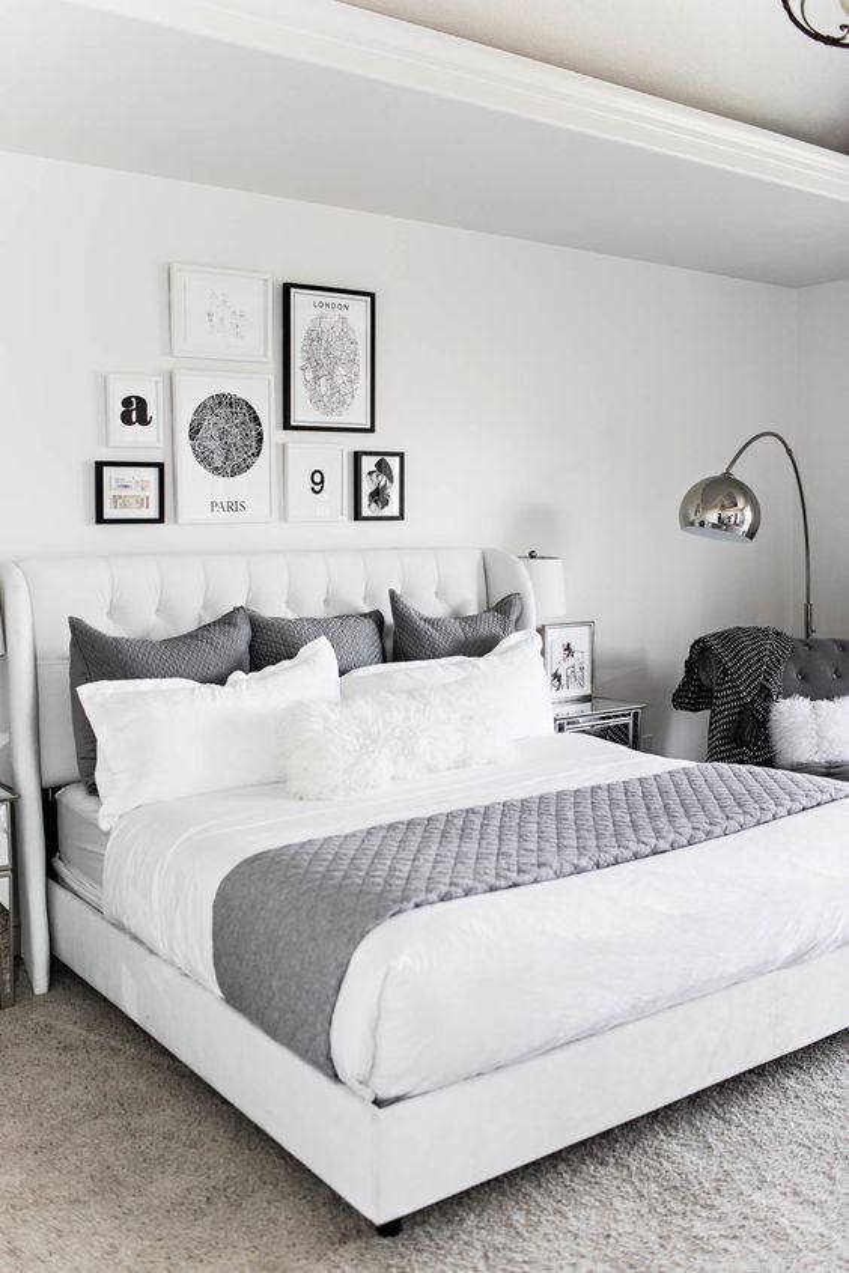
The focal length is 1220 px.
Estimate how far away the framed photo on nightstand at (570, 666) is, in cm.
483.6
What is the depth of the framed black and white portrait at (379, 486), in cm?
443.8
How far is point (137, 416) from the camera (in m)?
3.844
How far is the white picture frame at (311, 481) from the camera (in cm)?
427.7
